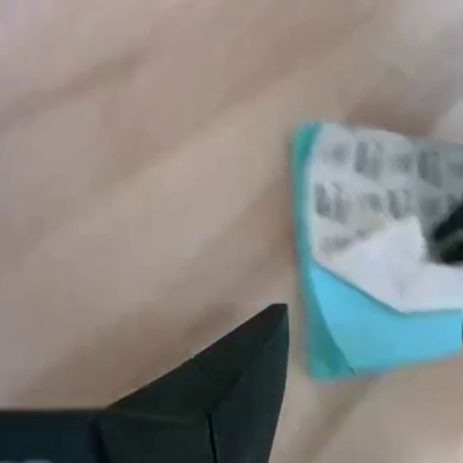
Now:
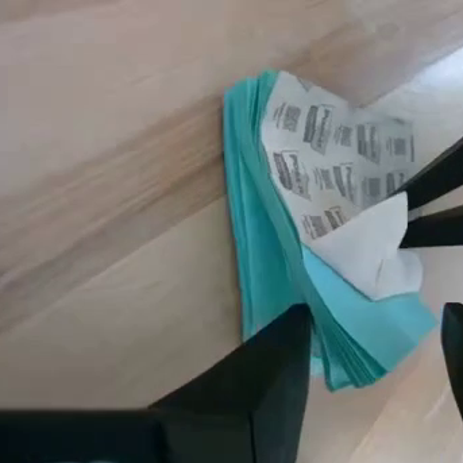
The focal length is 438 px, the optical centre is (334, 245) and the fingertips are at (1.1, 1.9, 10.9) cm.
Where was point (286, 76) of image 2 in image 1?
[330, 126]
